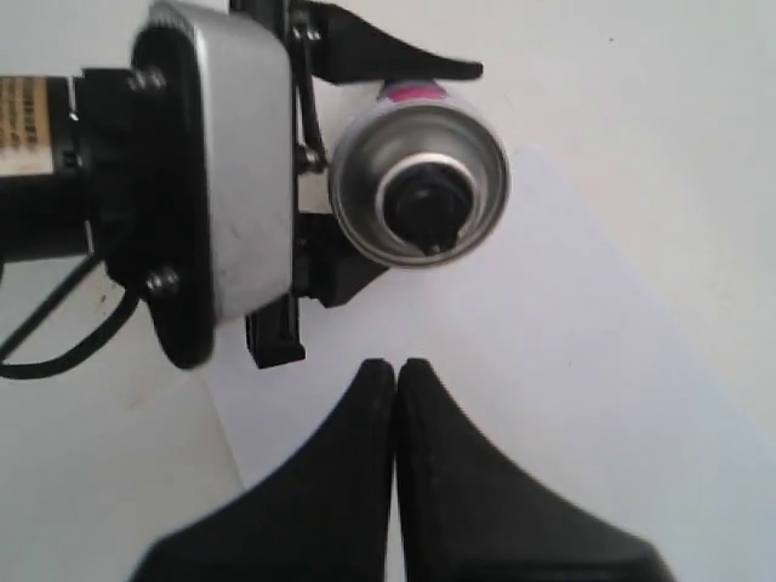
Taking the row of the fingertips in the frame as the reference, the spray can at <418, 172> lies above it.
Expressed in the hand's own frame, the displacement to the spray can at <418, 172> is 0 in to the right, 1 in up and 3 in forward.
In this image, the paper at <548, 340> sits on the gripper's right.
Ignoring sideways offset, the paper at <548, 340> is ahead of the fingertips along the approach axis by 6 in.
